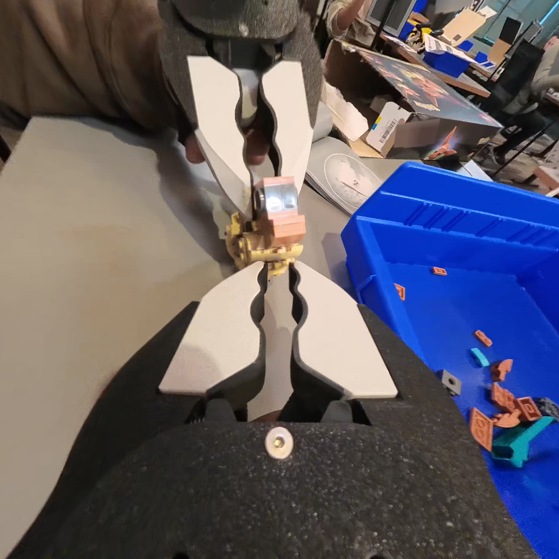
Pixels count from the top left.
ok so the spot at pixel <279, 91> and the spot at pixel <86, 265>, which one is further away from the camera in this shot
[1] the spot at pixel <279, 91>
[2] the spot at pixel <86, 265>

[2]

the camera and the spot at pixel <24, 347> less than 300 millimeters apart?
[1] No
[2] Yes

[2]

distance from camera to the spot at pixel <379, 471>?
[1] 46 millimeters
[2] 107 millimeters
[3] 70 millimeters

[1]

How far does the spot at pixel <424, 7> lie from the point of view of this shot?
[1] 1099 millimeters
[2] 1646 millimeters
[3] 2463 millimeters

[3]

distance from camera to the spot at pixel <309, 135>?
[1] 144 millimeters
[2] 255 millimeters

[1]

The spot at pixel <297, 67> is how far from the camera?
[1] 281 millimeters
[2] 144 millimeters

[2]

